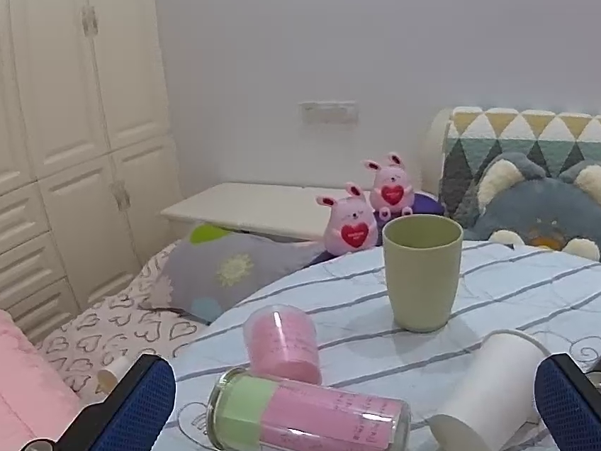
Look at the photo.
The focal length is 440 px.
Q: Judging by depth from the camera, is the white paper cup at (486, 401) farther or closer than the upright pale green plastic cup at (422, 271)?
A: closer
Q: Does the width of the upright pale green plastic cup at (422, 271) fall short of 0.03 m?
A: No
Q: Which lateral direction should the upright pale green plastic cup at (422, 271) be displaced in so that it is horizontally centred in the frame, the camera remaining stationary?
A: left
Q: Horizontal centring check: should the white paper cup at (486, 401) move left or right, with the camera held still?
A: left
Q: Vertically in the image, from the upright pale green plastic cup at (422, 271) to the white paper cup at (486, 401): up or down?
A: down
